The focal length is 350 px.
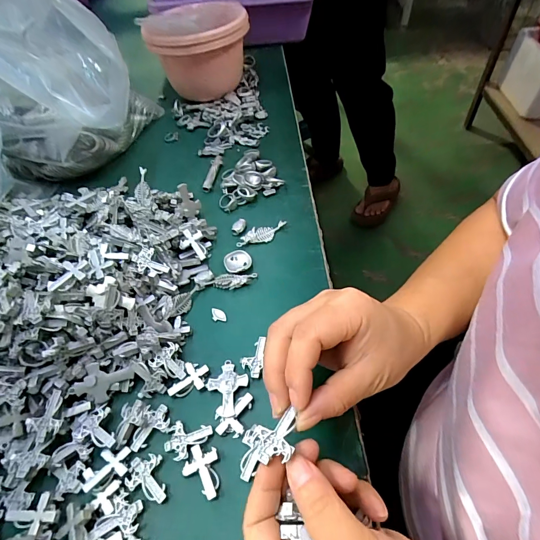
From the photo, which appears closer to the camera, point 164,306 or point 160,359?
point 160,359

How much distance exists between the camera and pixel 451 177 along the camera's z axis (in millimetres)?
1349

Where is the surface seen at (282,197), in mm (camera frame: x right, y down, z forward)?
(15, -85, 409)

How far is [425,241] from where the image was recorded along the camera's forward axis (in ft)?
4.025

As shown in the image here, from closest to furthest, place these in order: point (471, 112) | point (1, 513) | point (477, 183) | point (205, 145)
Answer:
point (1, 513), point (205, 145), point (477, 183), point (471, 112)

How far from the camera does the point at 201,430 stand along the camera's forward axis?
25.7 centimetres

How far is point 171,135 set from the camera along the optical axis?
501 mm

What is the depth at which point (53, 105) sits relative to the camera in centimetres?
35.2

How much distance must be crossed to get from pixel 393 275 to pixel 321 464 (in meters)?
1.044

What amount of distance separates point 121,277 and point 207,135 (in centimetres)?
26.7

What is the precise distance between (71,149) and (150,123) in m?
0.144

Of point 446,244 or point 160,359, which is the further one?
point 446,244

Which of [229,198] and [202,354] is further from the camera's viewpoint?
[229,198]

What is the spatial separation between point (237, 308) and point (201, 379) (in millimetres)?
73

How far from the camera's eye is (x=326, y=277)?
0.336 m

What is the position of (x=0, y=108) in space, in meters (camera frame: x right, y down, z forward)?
(-0.314, -0.188, 0.406)

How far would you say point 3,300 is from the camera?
265 millimetres

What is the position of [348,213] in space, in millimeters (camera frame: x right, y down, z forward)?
(285, -203, 1263)

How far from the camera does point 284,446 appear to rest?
19.2 cm

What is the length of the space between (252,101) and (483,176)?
1137mm

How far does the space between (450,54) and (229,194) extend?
1.790 meters

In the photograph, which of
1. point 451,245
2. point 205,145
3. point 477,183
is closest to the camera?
point 451,245

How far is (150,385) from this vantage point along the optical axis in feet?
0.907
